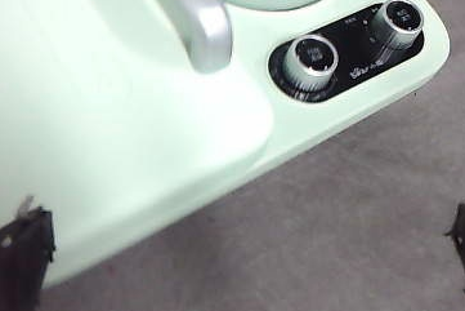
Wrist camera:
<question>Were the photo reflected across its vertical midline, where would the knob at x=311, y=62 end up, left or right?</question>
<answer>Left.</answer>
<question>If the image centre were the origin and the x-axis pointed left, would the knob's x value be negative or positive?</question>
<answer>Negative.</answer>
